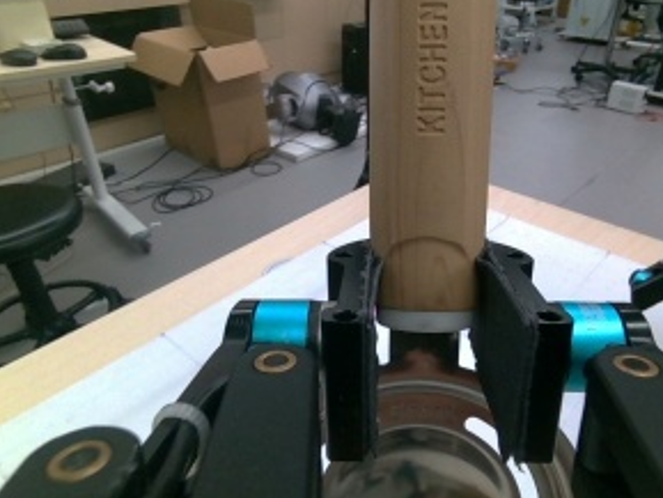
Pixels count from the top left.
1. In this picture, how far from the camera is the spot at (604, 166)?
220.0 centimetres
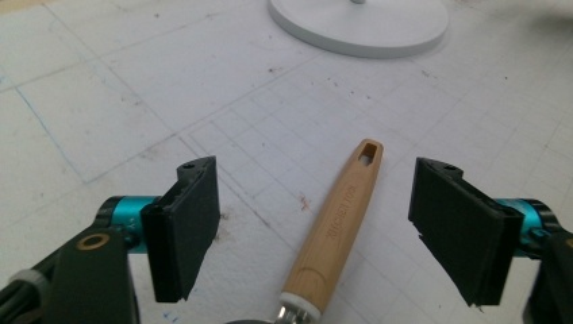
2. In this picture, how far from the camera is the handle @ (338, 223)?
15.4 centimetres
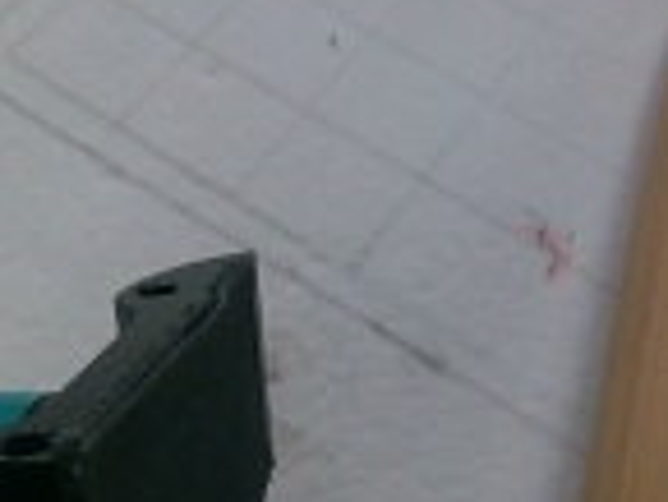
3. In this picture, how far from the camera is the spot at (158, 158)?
17.1 centimetres
